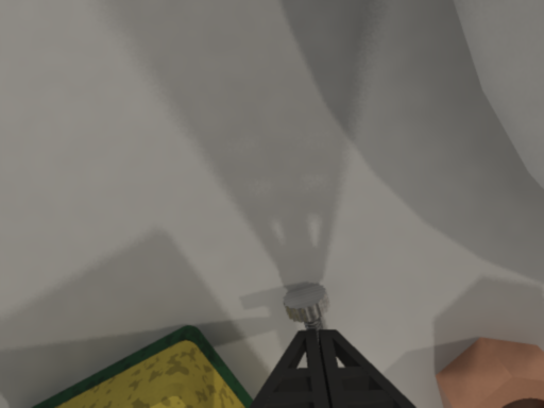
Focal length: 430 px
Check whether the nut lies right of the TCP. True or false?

True

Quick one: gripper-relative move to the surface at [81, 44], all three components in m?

0.055 m to the left, 0.073 m up and 0.007 m forward in the gripper frame.

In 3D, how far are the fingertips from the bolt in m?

Looks like 0.010 m.

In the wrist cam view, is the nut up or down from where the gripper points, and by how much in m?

Move 0.012 m down.

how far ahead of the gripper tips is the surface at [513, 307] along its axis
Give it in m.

Looks like 0.013 m.

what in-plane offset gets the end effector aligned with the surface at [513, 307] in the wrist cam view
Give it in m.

Correction is 0.059 m to the right and 0.001 m up.

